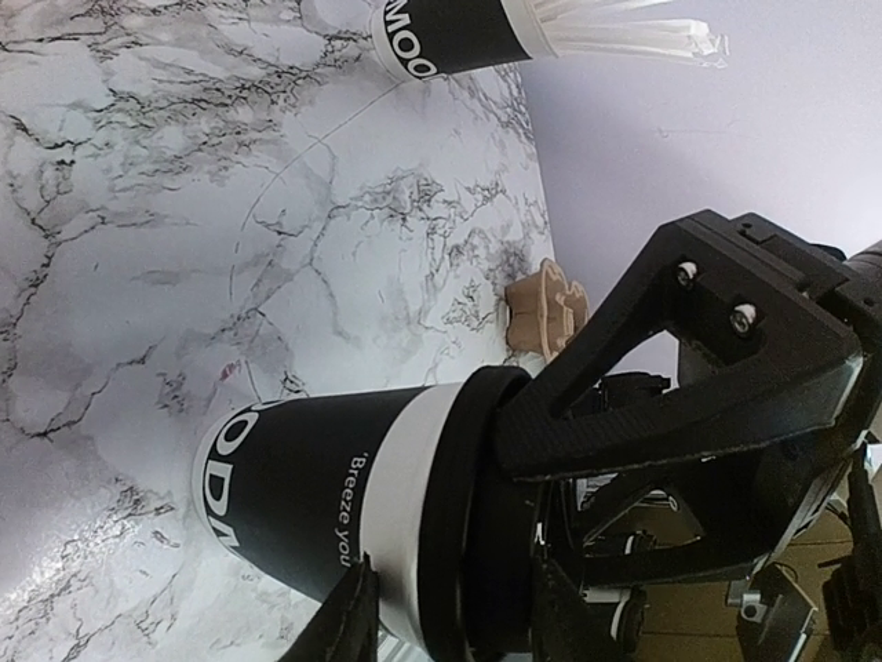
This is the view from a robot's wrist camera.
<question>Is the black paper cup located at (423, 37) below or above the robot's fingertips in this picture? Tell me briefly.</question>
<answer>In the picture, the black paper cup located at (423, 37) is above the robot's fingertips.</answer>
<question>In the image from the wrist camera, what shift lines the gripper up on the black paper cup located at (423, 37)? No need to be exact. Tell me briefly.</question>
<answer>About 18 mm left and 155 mm up.</answer>
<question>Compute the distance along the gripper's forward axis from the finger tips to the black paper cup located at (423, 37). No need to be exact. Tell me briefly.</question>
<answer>241 mm more.</answer>
